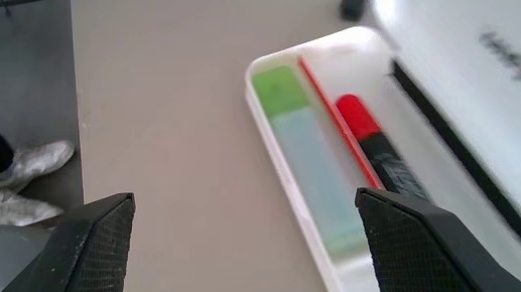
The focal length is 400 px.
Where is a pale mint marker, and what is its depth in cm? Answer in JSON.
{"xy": [324, 186], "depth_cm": 19.8}
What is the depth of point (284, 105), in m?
0.224
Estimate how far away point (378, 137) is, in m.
0.201
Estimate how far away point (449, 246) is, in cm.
6.8
